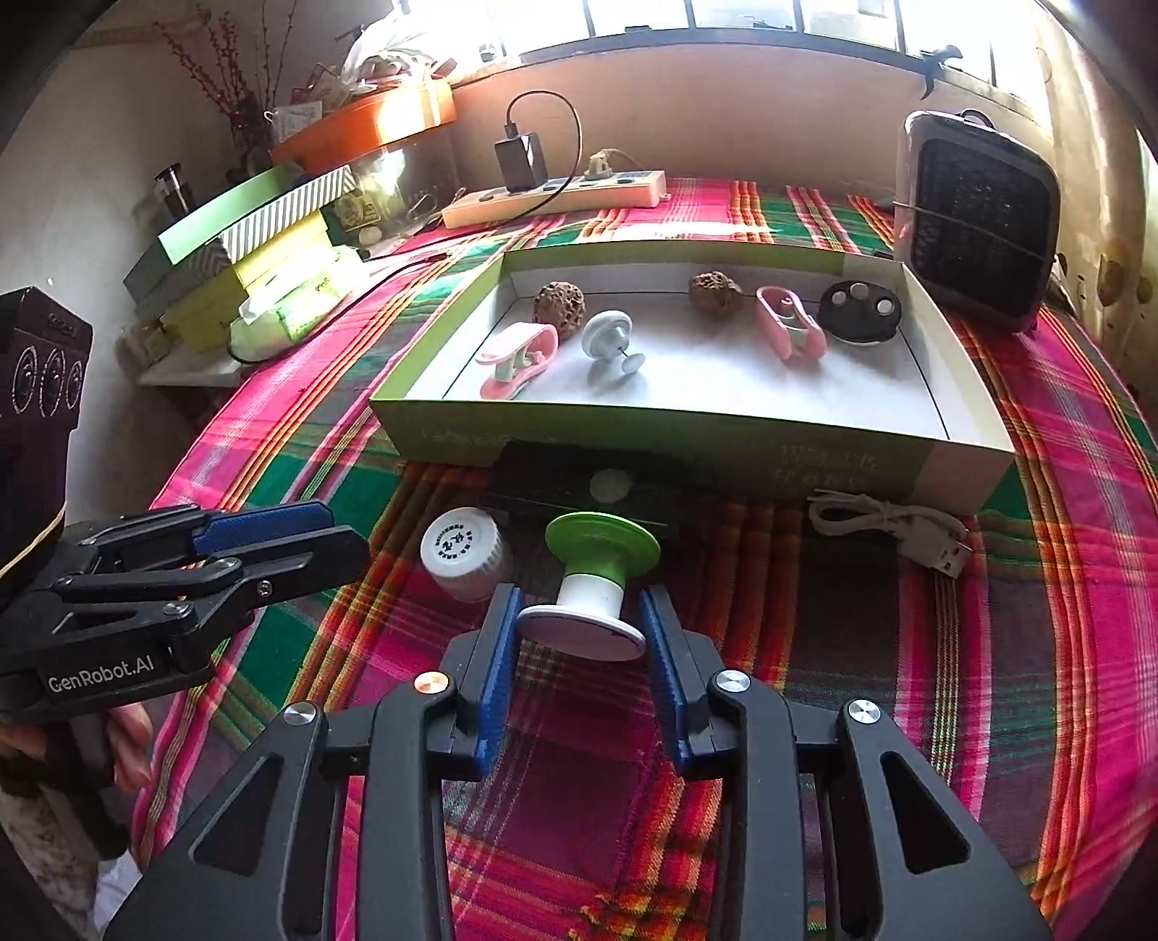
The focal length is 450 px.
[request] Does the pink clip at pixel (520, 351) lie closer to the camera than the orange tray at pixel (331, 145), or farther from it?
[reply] closer
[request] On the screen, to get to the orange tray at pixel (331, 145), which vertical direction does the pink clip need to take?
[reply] up
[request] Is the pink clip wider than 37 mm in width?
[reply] nope
